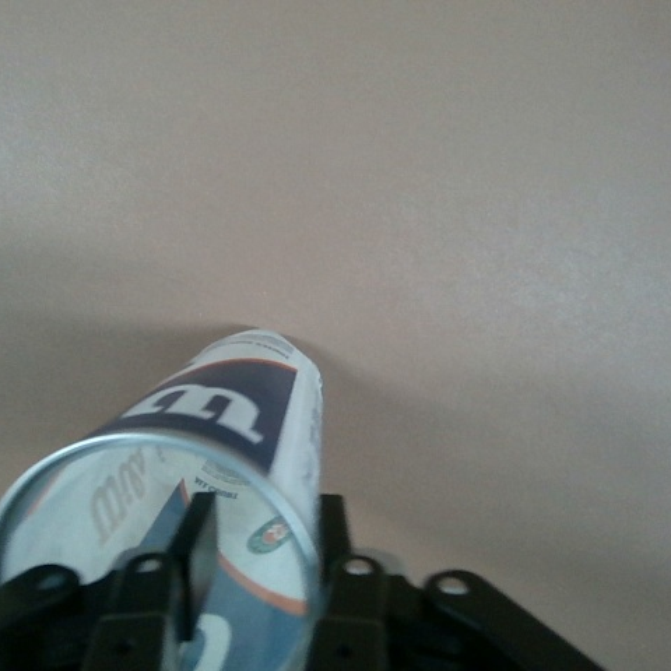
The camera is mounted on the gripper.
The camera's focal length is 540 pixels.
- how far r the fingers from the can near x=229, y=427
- Approx. 4.9 centimeters
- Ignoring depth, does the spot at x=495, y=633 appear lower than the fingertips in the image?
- Yes
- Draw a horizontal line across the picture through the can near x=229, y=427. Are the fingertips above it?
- No
